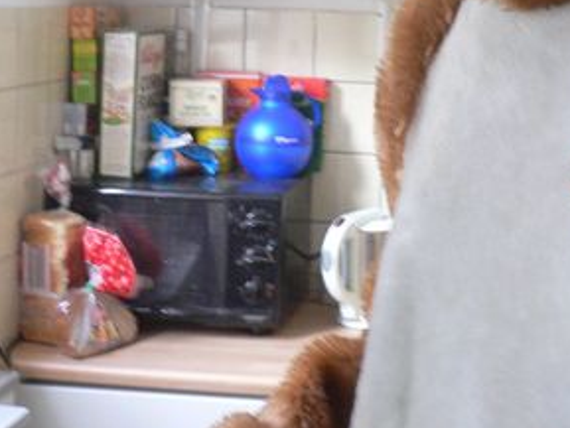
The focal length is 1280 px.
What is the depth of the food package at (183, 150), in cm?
258.4
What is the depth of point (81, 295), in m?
2.29
